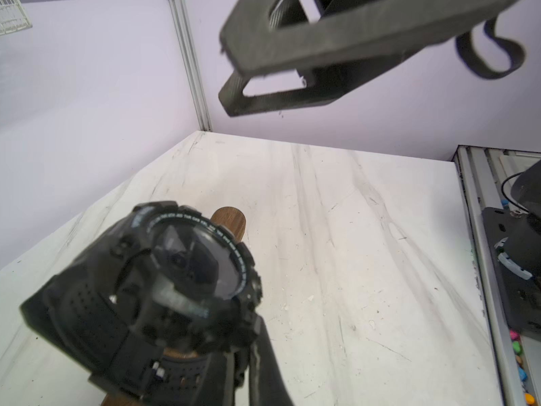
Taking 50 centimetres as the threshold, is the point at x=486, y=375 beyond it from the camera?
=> No
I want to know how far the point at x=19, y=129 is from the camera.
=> 37.1 centimetres
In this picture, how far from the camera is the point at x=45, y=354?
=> 26.8 centimetres
